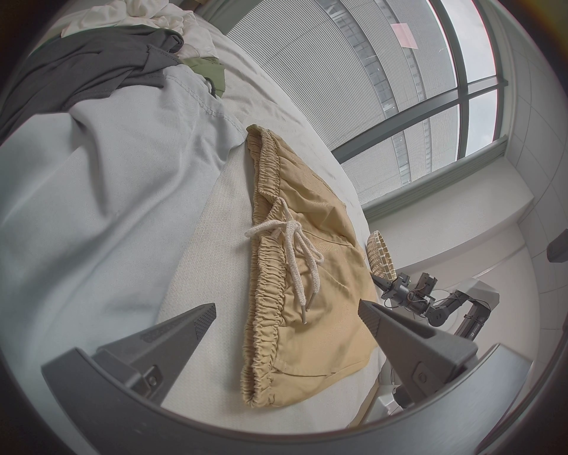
The z-distance from the camera to the spot at (x=229, y=96) is 8.8 inches.
For the spot at (x=244, y=251) versus the spot at (x=390, y=142), closer to the camera is the spot at (x=244, y=251).
The range from the camera to the spot at (x=280, y=101) is 19.7 inches.
Of the spot at (x=329, y=247) and the spot at (x=245, y=131), the one with the larger depth is the spot at (x=329, y=247).
